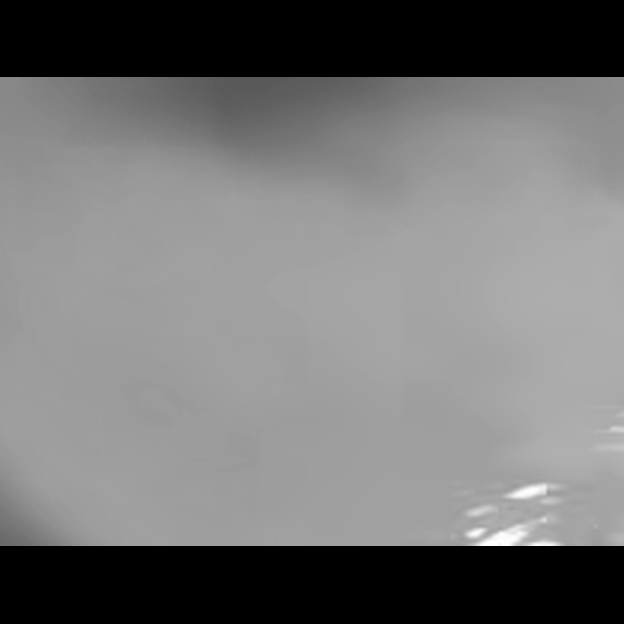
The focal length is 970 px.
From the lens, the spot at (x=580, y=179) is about 15.7 cm away.
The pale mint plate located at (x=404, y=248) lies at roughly 16.4 cm from the camera.
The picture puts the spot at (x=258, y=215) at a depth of 16.8 cm.
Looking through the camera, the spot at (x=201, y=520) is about 18.4 cm away.
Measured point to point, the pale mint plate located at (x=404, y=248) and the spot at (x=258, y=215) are 2.6 cm apart.
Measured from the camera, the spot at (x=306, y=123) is 16.3 cm away.
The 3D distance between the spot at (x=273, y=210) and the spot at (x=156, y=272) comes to 2.4 cm.
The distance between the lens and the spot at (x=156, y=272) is 17.4 cm.
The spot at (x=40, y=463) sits 18.6 cm from the camera.
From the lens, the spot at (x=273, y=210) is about 16.7 cm away.
